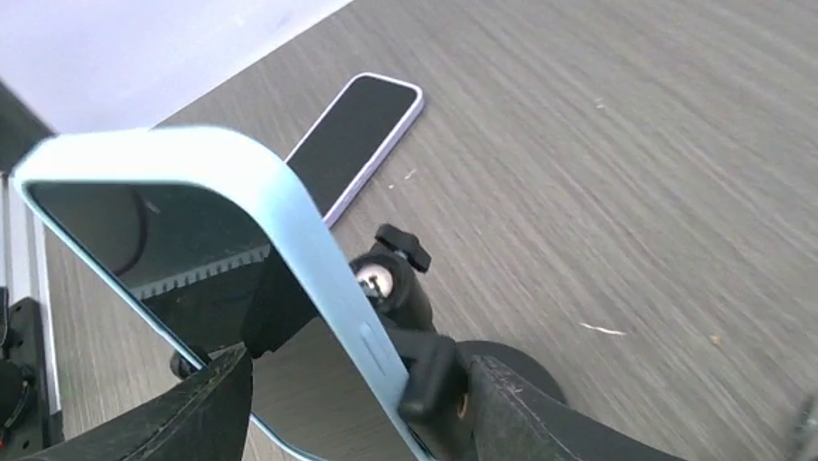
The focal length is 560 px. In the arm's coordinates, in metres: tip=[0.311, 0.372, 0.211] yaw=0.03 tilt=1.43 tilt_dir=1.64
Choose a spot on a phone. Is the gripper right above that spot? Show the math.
Phone: pixel (373, 111)
Going straight down, the gripper lands at: (357, 368)
Offset right in the image ≈ -0.047 m, after correcting for the viewing angle (in raw pixels, the point is right of the landing spot)
Offset up in the image ≈ 0.309 m
Image right, in the arm's axes = (cos(yaw), sin(yaw)) = (cos(0.03), sin(0.03)) = (1.000, 0.030)
Image up, in the arm's axes = (-sin(yaw), cos(yaw)) = (-0.030, 1.000)
Move = offset right * image right + offset up * image up = -0.047 * (1.000, 0.030) + 0.309 * (-0.030, 1.000) = (-0.056, 0.308) m
New position = tip + move = (0.311, 0.372) + (-0.056, 0.308) = (0.255, 0.680) m
Length of the move = sqrt((-0.056)^2 + 0.308^2) = 0.313 m
Lined up (within 0.02 m)? 0.313 >= 0.02, so no
